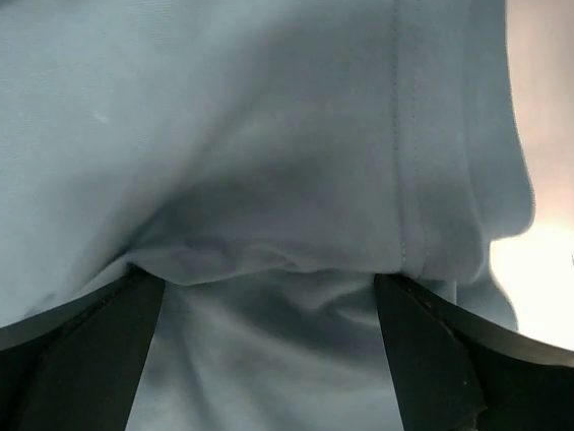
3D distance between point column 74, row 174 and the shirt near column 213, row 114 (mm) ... 48
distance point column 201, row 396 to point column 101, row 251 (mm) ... 72
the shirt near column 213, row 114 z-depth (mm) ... 119
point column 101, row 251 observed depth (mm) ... 131
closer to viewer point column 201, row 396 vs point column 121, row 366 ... point column 121, row 366
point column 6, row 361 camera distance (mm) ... 66
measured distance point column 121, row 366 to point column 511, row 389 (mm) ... 98
